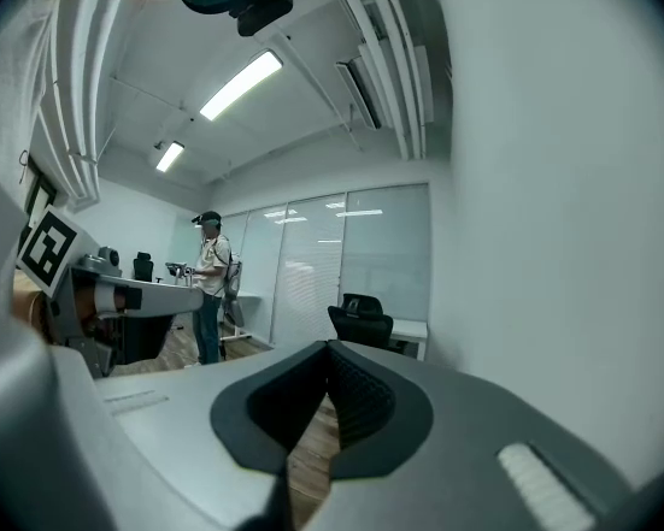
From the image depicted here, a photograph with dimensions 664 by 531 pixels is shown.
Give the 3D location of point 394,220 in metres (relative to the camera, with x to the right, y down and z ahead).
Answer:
(0.735, -0.518, 2.028)

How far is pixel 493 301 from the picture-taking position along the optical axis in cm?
76.0

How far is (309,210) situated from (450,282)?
81.53 inches

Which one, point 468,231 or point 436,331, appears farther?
point 436,331

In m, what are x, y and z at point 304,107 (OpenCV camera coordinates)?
(-0.378, -2.147, 1.967)

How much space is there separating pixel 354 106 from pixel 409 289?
96.14 inches

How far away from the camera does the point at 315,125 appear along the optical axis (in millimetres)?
2280

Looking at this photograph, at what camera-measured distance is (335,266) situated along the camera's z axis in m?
2.306

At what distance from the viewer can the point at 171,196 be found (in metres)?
3.328

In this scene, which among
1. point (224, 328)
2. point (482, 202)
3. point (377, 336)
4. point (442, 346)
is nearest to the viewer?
point (482, 202)

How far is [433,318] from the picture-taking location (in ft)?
5.576

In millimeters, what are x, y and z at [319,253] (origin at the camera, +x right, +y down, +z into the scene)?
(-162, -162, 2434)

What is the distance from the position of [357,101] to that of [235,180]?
135.48 inches

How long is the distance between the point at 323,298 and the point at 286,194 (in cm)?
181.6

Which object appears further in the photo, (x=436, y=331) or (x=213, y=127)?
(x=213, y=127)

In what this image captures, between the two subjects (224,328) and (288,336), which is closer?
(288,336)

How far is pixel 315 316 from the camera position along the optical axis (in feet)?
7.730

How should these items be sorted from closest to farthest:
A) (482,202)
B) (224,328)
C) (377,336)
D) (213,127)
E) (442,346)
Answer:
(482,202)
(377,336)
(442,346)
(213,127)
(224,328)

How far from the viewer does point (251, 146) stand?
2.737 m

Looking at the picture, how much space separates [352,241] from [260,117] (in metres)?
2.303

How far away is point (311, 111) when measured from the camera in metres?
2.024

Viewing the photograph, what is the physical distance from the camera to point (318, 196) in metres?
2.553

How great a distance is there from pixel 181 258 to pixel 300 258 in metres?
3.350
